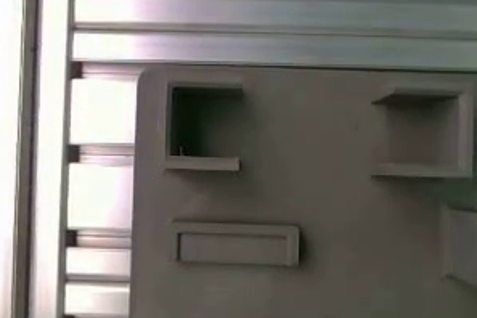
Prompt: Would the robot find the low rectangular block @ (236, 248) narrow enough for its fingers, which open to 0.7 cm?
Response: No.

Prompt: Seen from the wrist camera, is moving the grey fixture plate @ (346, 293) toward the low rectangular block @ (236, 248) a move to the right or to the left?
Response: Left.

